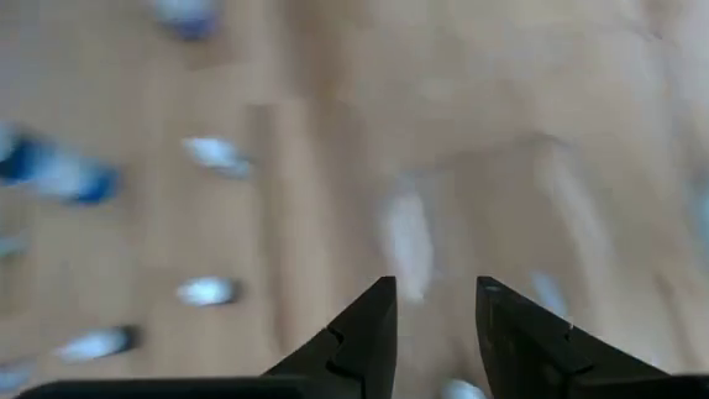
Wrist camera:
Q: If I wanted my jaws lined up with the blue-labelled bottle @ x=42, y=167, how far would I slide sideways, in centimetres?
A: left by 23.7
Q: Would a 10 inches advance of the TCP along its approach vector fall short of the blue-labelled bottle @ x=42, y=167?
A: no
